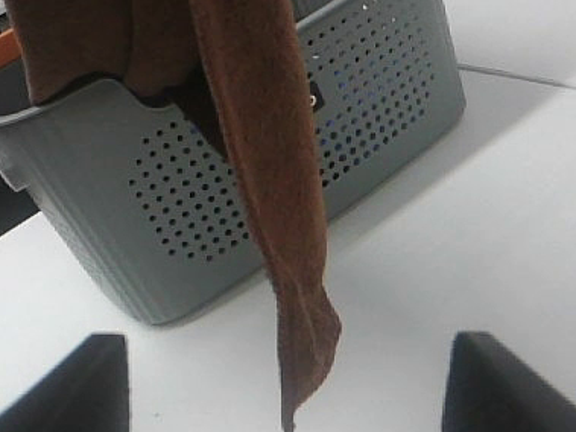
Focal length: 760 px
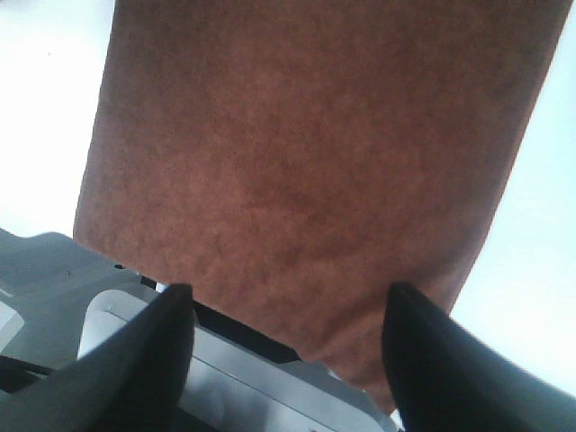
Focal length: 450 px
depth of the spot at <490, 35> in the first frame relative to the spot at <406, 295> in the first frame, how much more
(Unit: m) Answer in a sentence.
My estimate is 0.192 m.
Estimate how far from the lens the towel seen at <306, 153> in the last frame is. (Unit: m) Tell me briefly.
Close to 0.289 m.
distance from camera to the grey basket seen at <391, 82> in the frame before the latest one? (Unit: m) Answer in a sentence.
It's about 0.519 m away.
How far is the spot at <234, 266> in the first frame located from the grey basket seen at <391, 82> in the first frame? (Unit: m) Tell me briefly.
Approximately 0.165 m.
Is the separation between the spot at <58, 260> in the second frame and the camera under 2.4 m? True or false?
True.
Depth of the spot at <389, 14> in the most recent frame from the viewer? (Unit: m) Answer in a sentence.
It's about 0.265 m away.
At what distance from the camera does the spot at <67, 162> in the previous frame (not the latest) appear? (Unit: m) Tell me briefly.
Somewhere near 0.435 m.
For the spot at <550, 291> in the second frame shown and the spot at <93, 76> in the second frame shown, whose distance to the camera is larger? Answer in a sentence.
The spot at <93, 76> in the second frame shown is the more distant one.
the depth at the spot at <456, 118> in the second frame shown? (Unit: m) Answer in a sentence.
That's 0.261 m.
